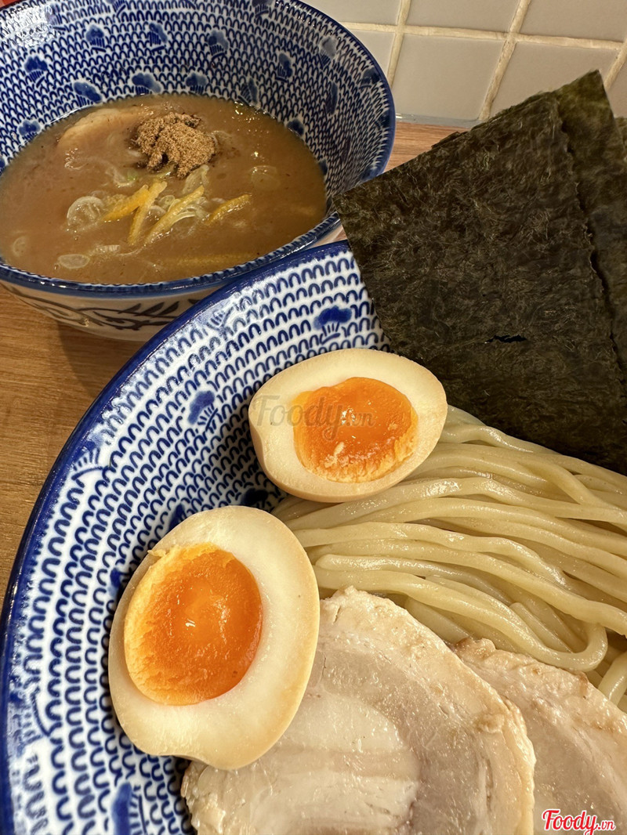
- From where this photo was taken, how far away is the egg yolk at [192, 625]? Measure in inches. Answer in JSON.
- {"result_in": 6.3}
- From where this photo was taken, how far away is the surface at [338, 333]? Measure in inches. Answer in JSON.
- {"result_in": 8.0}
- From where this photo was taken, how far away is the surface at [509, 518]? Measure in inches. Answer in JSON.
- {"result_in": 7.7}
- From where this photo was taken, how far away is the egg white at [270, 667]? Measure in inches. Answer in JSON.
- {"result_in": 6.2}
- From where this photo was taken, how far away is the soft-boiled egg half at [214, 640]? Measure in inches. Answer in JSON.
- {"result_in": 6.3}
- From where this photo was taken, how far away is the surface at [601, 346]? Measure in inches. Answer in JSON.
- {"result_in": 7.6}
